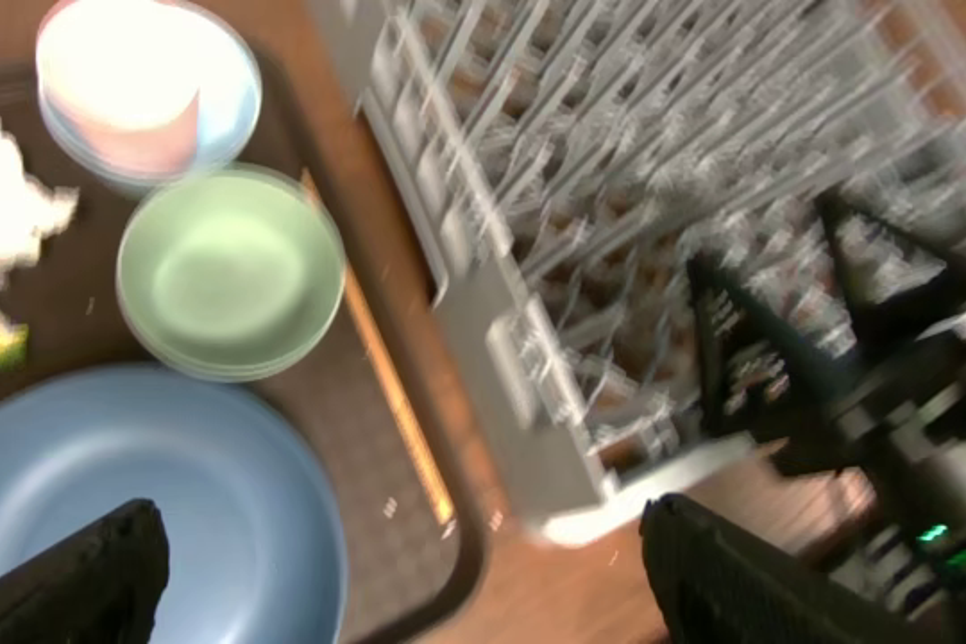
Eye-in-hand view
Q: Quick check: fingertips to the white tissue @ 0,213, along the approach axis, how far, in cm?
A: 24 cm
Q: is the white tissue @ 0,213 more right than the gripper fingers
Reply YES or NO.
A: NO
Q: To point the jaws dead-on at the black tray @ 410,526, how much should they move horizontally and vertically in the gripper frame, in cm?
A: right 1 cm, down 19 cm
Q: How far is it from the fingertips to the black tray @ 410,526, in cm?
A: 27 cm
